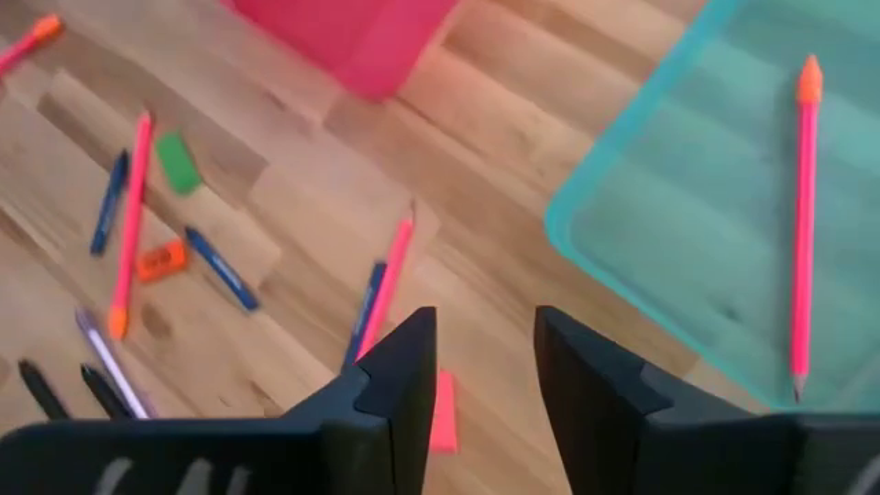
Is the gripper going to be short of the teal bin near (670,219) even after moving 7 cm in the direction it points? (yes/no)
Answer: Yes.
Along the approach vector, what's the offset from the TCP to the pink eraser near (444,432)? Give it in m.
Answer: Approx. 0.13 m.
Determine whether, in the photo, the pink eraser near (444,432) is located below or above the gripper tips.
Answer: Below.
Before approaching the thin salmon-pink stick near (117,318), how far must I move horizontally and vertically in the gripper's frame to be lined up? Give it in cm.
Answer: 27 cm to the left; 12 cm down.
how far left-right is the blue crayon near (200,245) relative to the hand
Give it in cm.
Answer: 20 cm to the left.
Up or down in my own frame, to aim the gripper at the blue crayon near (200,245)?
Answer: Down.
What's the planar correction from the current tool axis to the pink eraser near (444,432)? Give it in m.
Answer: 0.01 m to the left; 0.15 m down.
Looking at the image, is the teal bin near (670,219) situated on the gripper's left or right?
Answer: Right.
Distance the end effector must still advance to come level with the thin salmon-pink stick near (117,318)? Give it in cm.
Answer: Approx. 21 cm.
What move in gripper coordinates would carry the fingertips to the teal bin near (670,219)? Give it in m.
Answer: 0.12 m to the right; 0.02 m down; 0.16 m forward.
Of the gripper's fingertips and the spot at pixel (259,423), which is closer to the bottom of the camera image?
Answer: The spot at pixel (259,423).
